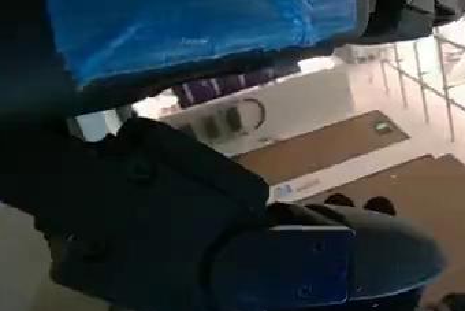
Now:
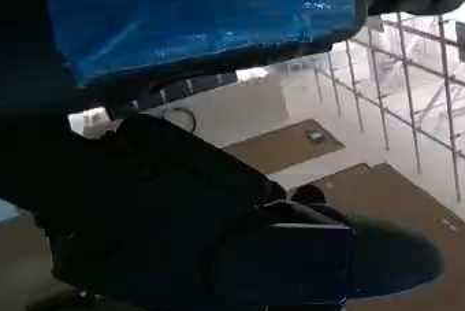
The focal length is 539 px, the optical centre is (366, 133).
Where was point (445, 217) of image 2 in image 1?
out of view
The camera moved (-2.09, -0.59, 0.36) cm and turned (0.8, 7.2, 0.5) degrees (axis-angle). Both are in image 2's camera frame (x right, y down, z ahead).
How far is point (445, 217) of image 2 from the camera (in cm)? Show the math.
Match in image 1: out of view, so can't triangulate
Depth by eye ~ 317.1 cm
